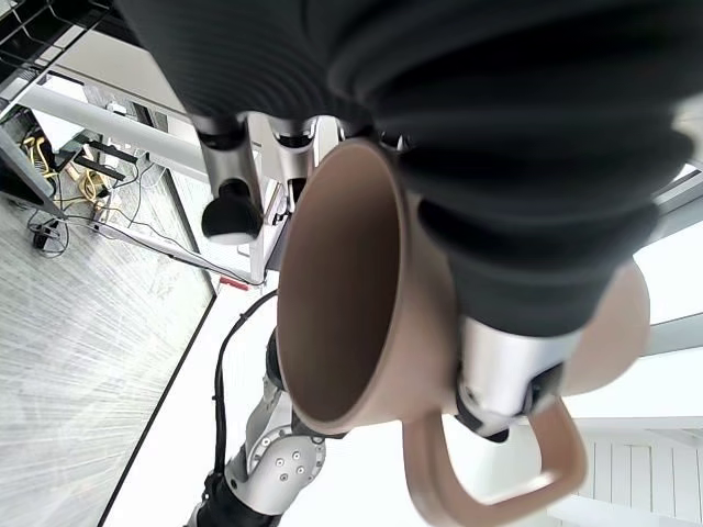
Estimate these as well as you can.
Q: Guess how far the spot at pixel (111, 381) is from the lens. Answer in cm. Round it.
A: The spot at pixel (111, 381) has a depth from the camera of 185 cm.
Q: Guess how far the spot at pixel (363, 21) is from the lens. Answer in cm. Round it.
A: The spot at pixel (363, 21) has a depth from the camera of 5 cm.
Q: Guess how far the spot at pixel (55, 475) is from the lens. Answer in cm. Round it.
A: The spot at pixel (55, 475) has a depth from the camera of 163 cm.
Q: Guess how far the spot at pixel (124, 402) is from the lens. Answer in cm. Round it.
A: The spot at pixel (124, 402) has a depth from the camera of 209 cm.
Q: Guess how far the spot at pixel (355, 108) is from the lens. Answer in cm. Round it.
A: The spot at pixel (355, 108) has a depth from the camera of 9 cm.
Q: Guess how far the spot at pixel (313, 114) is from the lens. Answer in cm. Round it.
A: The spot at pixel (313, 114) has a depth from the camera of 9 cm.
